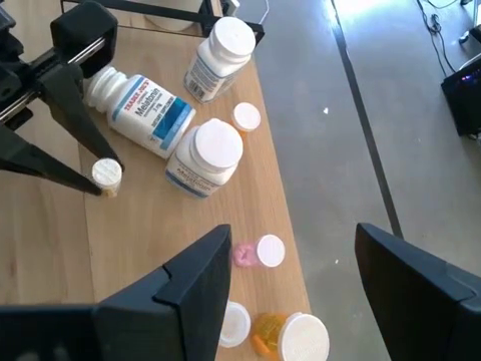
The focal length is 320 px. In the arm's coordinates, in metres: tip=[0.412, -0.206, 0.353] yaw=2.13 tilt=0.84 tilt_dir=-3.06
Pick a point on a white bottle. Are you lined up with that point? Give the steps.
White bottle: at (151, 115)
Going straight down, the gripper lands at: (169, 277)
Offset right in the picture ~ -0.038 m
Offset up in the picture ~ 0.128 m
Picture right, in the arm's axes = (cos(yaw), sin(yaw)) = (cos(2.13), sin(2.13)) = (-0.531, 0.848)
Picture up, in the arm's axes = (-sin(yaw), cos(yaw)) = (-0.848, -0.531)
Move = offset right * picture right + offset up * picture up = -0.038 * (-0.531, 0.848) + 0.128 * (-0.848, -0.531) = (-0.088, -0.100) m
Goal = tip + move = (0.412, -0.206) + (-0.088, -0.100) = (0.324, -0.306) m
Length of the move = sqrt((-0.088)**2 + (-0.100)**2) = 0.133 m
Lined up (within 0.02 m)? 0.133 >= 0.02, so no
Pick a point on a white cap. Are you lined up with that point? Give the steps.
White cap: at (272, 250)
Going straight down, the gripper lands at: (169, 277)
Offset right in the picture ~ 0.070 m
Offset up in the picture ~ 0.021 m
Picture right, in the arm's axes = (cos(yaw), sin(yaw)) = (cos(2.13), sin(2.13)) = (-0.531, 0.848)
Picture up, in the arm's axes = (-sin(yaw), cos(yaw)) = (-0.848, -0.531)
Move = offset right * picture right + offset up * picture up = 0.070 * (-0.531, 0.848) + 0.021 * (-0.848, -0.531) = (-0.055, 0.048) m
Goal = tip + move = (0.412, -0.206) + (-0.055, 0.048) = (0.357, -0.158) m
Length of the move = sqrt((-0.055)**2 + 0.048**2) = 0.073 m
Lined up (within 0.02 m)? 0.073 >= 0.02, so no
